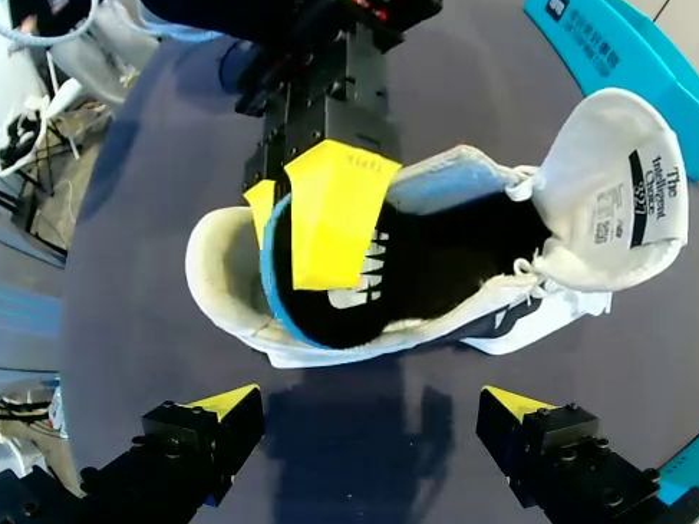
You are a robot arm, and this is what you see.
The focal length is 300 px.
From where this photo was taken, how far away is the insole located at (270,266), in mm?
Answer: 83 mm
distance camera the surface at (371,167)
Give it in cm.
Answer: 7.6 cm
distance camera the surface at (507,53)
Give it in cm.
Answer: 29.4 cm
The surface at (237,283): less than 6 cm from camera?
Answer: no
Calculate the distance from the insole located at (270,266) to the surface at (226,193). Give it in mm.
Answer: 184 mm
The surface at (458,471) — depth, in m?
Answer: 0.170 m
